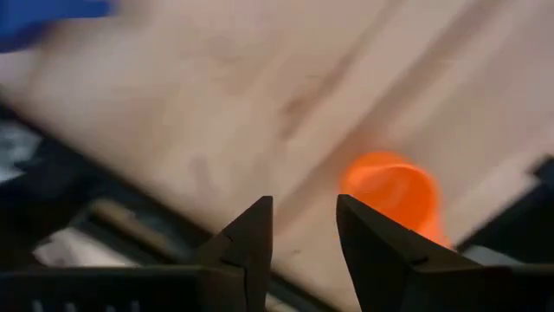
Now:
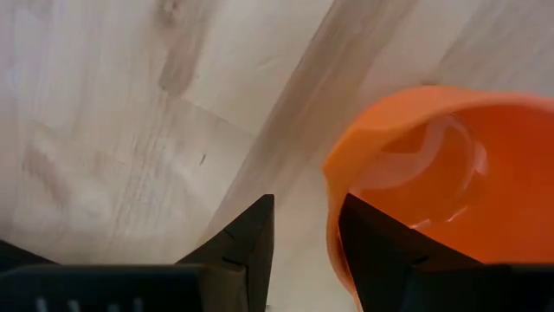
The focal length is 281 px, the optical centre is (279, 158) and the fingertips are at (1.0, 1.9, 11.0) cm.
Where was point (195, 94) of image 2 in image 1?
[292, 143]
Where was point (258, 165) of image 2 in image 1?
[309, 180]
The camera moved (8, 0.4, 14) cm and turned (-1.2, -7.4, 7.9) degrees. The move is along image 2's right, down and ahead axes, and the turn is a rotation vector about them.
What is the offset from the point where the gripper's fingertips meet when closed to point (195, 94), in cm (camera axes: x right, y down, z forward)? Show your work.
Same point in image 1: (292, 143)
Lens distortion: small
With the camera's turn undone = (292, 143) rotated by (1.2, 7.4, -7.9) degrees = (326, 133)
Parallax in x = 326 - 195 = 131 px
Pixels from centre = 326 - 279 = 47 px
Depth = (focal length × move right - pixels from centre × move ahead) / parallax = (281 × 8 - 47 × 14) / 131 = (2248 - 658) / 131 = 1590 / 131 = 12.1 cm
Right of the camera = (x - centre x) × depth / focal length = (195 - 279) × 12.1 / 281 = -3.6 cm
Down from the camera = (y - centre y) × depth / focal length = (94 - 158) × 12.1 / 281 = -2.8 cm
From the fingertips = (right, down, depth) - fingertips = (-3.6, -2.8, 12.1) - (1.0, 1.9, 11.0) = (-4.6, -4.7, 1.1) cm
Between the fingers? no
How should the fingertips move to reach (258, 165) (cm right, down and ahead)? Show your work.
Same point in image 1: (309, 180)
Lens distortion: small
With the camera's turn undone = (309, 180) rotated by (1.2, 7.4, -7.9) degrees = (349, 168)
Parallax in x = 349 - 258 = 91 px
Pixels from centre = 349 - 279 = 70 px
Depth = (focal length × move right - pixels from centre × move ahead) / parallax = (281 × 8 - 70 × 14) / 91 = (2248 - 980) / 91 = 1268 / 91 = 13.9 cm
Right of the camera = (x - centre x) × depth / focal length = (258 - 279) × 13.9 / 281 = -1.0 cm
Down from the camera = (y - centre y) × depth / focal length = (165 - 158) × 13.9 / 281 = 0.3 cm
From the fingertips = (right, down, depth) - fingertips = (-1.0, 0.3, 13.9) - (1.0, 1.9, 11.0) = (-2.0, -1.6, 2.9) cm
Between the fingers? no
